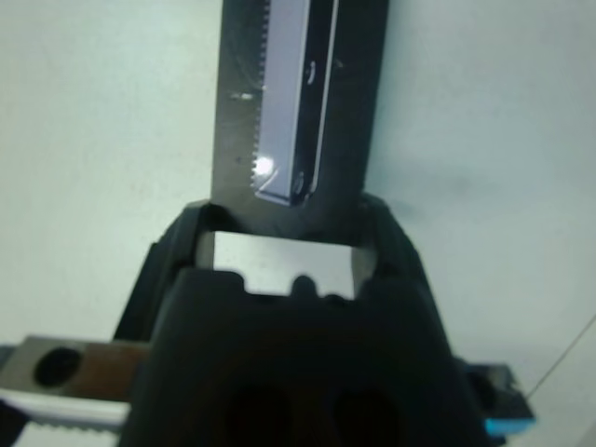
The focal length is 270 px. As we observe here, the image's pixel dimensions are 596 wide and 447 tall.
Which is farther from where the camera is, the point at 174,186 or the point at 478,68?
the point at 174,186

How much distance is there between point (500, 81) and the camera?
115 mm

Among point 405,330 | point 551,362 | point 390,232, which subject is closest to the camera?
point 405,330

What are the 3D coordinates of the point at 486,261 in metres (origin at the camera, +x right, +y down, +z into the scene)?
(0.106, 0.019, 0.142)

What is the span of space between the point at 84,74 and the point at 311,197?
12.8 centimetres

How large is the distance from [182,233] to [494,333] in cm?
17.8

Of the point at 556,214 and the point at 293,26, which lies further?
the point at 556,214

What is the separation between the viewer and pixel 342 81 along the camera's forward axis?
0.314 ft

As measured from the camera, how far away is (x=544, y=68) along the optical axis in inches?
4.38

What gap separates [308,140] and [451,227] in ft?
0.297

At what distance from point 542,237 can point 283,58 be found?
15.0 centimetres

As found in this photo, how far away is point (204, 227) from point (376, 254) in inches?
2.27

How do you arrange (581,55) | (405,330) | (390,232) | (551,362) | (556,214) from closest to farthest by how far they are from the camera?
(405,330), (390,232), (581,55), (556,214), (551,362)

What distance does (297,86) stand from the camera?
94mm

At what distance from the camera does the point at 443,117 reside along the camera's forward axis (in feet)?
0.399

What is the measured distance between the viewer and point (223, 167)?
106mm

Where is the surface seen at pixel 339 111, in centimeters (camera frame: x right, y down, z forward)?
(2.1, -4.0, 9.8)

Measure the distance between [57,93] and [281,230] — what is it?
13.6cm

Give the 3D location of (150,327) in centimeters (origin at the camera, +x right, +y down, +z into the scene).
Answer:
(-2.9, 2.3, 6.2)

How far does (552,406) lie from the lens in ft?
0.554

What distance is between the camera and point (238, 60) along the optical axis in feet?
0.323

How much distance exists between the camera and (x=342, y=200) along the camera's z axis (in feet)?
0.336

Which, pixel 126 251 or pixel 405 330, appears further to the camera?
pixel 126 251
